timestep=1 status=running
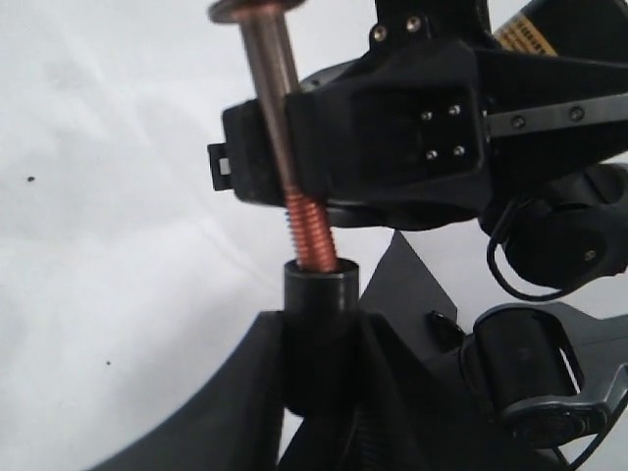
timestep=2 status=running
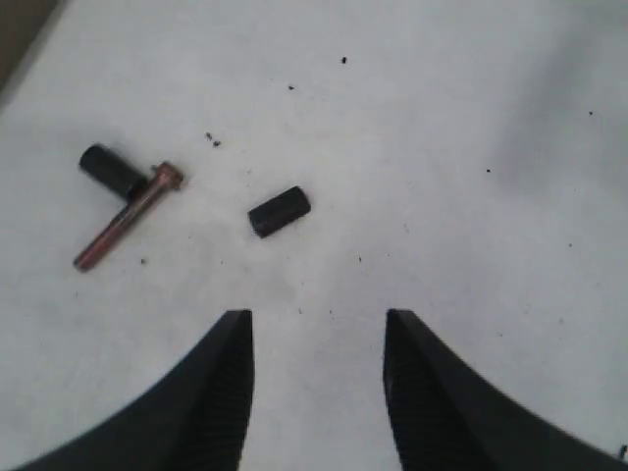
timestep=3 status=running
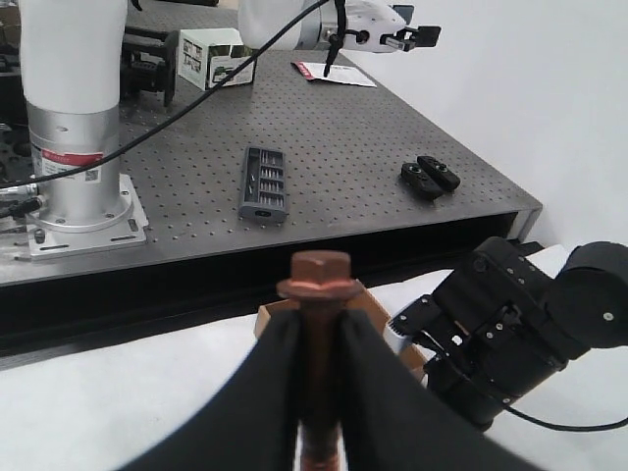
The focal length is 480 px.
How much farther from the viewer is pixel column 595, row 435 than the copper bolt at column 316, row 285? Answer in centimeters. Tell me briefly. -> 47.1 centimetres farther.
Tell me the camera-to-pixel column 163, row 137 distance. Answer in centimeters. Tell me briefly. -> Around 80.1 centimetres.
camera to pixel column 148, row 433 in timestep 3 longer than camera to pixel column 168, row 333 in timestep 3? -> No
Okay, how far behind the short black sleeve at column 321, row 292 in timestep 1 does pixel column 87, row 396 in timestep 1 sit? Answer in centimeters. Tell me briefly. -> That's about 14.8 centimetres.
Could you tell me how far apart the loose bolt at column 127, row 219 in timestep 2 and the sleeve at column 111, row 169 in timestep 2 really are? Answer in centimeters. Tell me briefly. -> Roughly 2.9 centimetres in a straight line.
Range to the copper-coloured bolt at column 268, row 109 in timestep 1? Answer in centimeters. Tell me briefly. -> I'd estimate 10.2 centimetres.
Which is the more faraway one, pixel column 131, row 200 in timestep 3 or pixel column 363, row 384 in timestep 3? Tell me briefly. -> pixel column 131, row 200 in timestep 3
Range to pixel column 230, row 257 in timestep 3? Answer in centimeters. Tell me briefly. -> Roughly 62.5 centimetres.
